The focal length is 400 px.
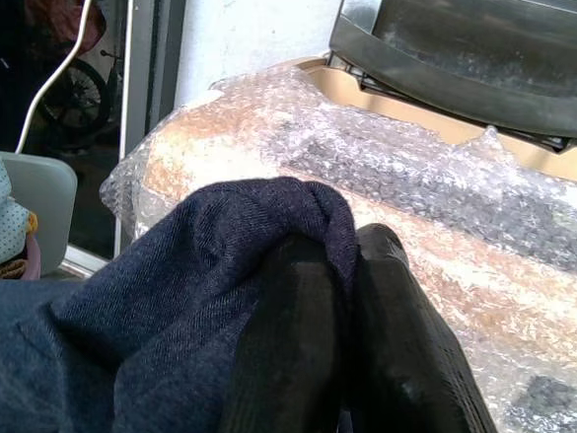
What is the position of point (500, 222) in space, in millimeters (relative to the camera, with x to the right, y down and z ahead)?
(137, 4, 254)

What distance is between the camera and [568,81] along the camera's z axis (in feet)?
1.675

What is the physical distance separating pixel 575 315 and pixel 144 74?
809 millimetres

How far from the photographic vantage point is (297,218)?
0.266 ft

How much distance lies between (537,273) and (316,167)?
15.4 centimetres

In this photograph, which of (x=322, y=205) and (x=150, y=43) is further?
(x=150, y=43)

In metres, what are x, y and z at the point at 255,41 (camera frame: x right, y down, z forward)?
(-0.062, -0.332, 0.761)

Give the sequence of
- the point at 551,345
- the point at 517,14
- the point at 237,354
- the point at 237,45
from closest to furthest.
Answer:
1. the point at 237,354
2. the point at 551,345
3. the point at 517,14
4. the point at 237,45

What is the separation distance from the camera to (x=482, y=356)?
9.78 inches

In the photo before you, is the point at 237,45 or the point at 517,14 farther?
the point at 237,45

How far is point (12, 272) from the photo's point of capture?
1.460 feet

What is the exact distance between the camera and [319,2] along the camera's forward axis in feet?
2.285

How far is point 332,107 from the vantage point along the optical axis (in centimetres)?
33.6

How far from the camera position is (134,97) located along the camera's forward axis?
826mm

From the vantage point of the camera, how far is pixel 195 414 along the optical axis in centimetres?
7.2

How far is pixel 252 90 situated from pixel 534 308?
0.267 m

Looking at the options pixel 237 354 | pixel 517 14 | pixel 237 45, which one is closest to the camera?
pixel 237 354

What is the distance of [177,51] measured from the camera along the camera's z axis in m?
0.806

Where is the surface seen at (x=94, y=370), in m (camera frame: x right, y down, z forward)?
(-0.046, 0.036, 0.096)

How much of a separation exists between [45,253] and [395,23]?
1.956 feet

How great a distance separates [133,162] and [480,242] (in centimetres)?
26.3

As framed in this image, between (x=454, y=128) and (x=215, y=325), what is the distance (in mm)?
566

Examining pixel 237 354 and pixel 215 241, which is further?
pixel 215 241
